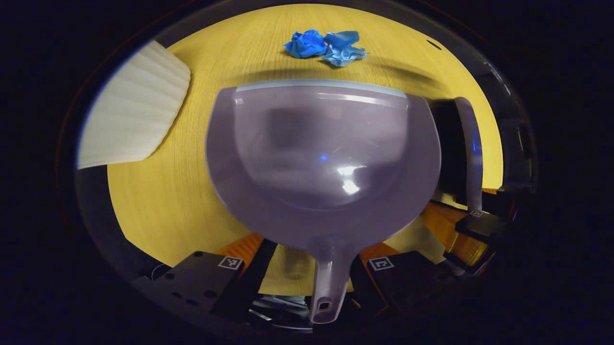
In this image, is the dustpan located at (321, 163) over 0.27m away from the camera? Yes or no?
No.
